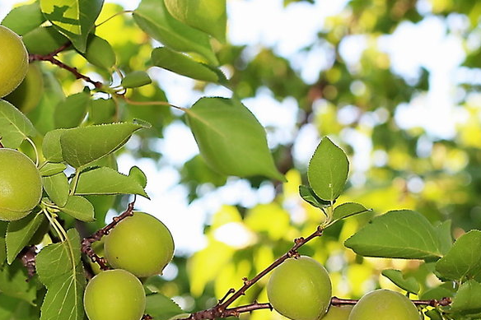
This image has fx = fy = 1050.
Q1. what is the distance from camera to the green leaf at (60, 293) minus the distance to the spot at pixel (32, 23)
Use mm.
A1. -98 millimeters.

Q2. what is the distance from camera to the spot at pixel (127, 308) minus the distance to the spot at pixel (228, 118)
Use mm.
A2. -138 millimeters.

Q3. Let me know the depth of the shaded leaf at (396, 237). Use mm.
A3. 583 millimeters.

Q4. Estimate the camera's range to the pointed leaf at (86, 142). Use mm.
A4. 512 millimeters.

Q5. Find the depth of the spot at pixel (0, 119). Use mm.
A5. 552 millimeters.

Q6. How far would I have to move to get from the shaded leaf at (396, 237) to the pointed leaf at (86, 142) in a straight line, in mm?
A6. 187 millimeters.

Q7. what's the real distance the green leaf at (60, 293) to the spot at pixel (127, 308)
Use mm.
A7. 36 millimeters.

